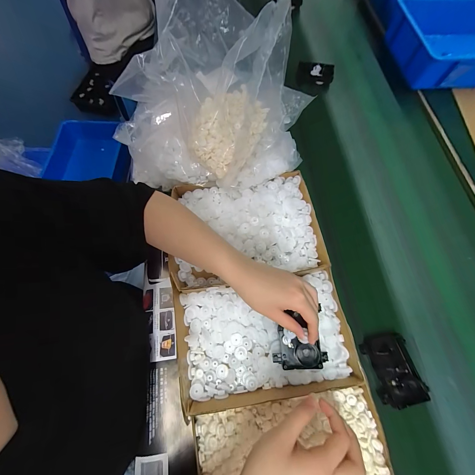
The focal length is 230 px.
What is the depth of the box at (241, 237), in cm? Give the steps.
Edge pixels: (170, 262), (323, 242)
Actual size: about 29.7 cm
Size in the image = sqrt((323 - 170)^2 + (262 - 242)^2) = 154 px
Distance = focal length * actual size / size in the image = 230 * 29.7 / 154 = 44.4 cm
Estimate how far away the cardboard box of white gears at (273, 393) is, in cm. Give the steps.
Edge pixels: (177, 346), (355, 346)
Actual size: about 30.1 cm
Size in the image = 355 - 177 = 178 px
Distance = focal length * actual size / size in the image = 230 * 30.1 / 178 = 38.9 cm
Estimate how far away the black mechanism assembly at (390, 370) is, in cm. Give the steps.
Edge pixels: (377, 332), (408, 406)
Actual size: about 13.8 cm
Size in the image = sqrt((408 - 377)^2 + (406 - 332)^2) = 80 px
Distance = focal length * actual size / size in the image = 230 * 13.8 / 80 = 39.7 cm
